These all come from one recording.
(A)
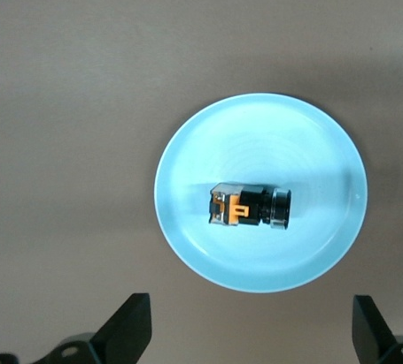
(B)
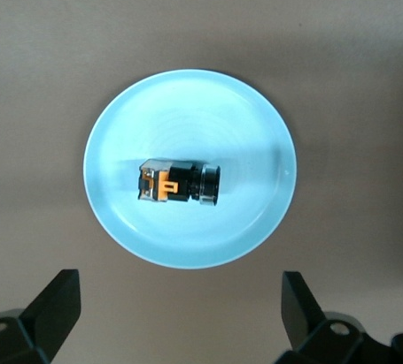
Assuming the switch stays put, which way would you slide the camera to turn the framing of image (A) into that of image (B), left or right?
right
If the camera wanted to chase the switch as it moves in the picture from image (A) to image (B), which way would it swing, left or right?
left
